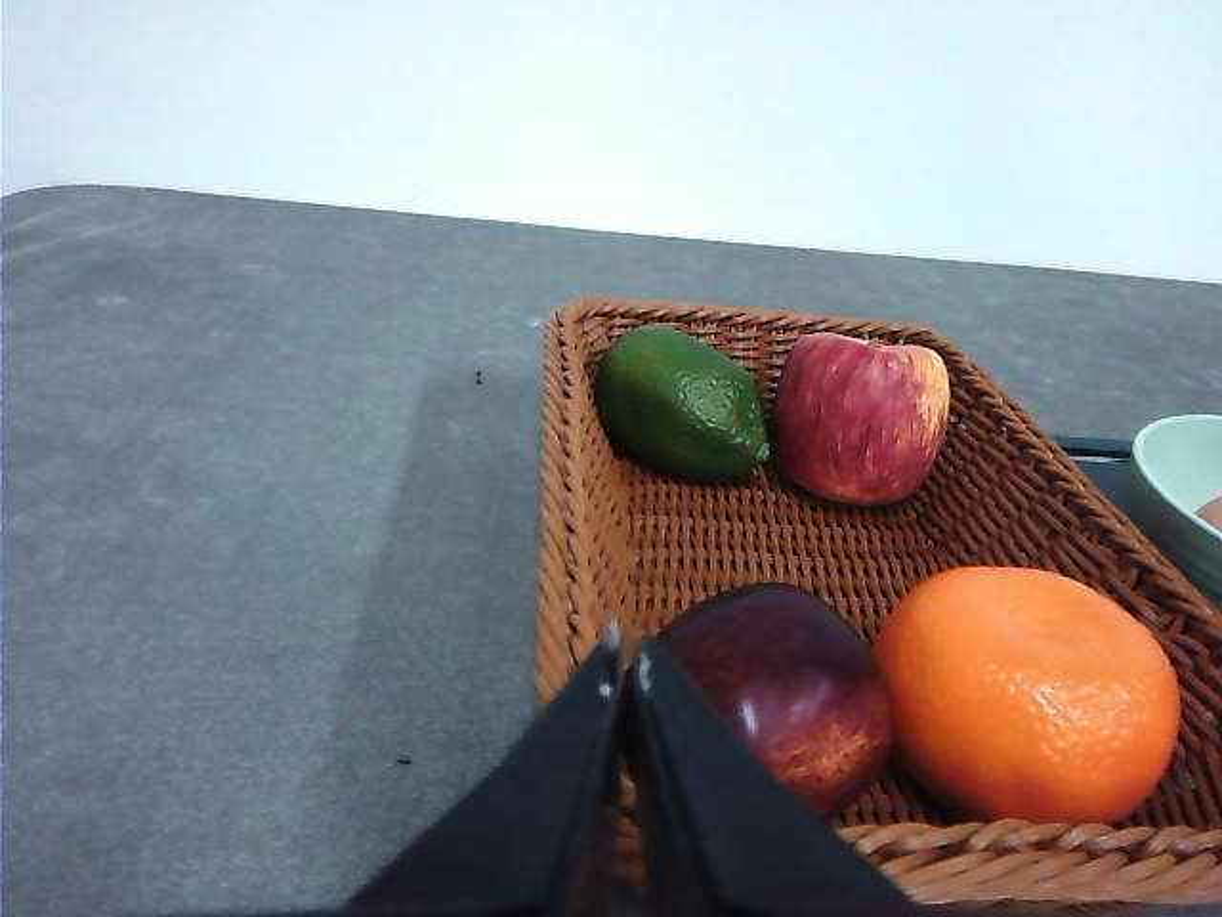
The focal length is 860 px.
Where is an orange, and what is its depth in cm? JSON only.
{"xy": [1033, 692], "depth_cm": 21.2}
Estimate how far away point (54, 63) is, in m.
0.622
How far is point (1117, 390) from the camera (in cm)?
55.8
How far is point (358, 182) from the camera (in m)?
0.688
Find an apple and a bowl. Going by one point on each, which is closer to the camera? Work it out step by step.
Apple: at (863, 405), depth ≈ 33.7 cm
Bowl: at (1177, 449), depth ≈ 37.8 cm
Depths: 33.7 < 37.8
Answer: apple
